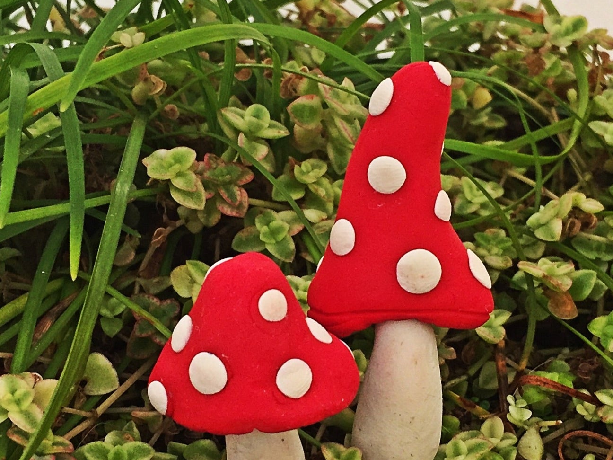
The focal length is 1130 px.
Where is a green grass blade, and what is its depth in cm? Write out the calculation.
Position in the image: (71, 161)
Endpoints: (46, 46), (75, 276)
Apparent span = √((75 − 46)² + (276 − 46)²) = 232 px
Actual span ≈ 4.5 cm
Distance = focal length × actual span ÷ apparent span = 1130 × 4.5 ÷ 232 = 21.9 cm
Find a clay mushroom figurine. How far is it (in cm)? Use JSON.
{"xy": [400, 267], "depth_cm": 20.9}
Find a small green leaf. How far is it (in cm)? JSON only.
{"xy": [100, 375], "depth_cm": 23.5}
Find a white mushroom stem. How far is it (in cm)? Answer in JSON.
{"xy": [400, 401], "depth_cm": 22.2}
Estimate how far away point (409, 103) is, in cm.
20.7
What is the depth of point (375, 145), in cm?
21.1
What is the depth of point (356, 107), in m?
0.277
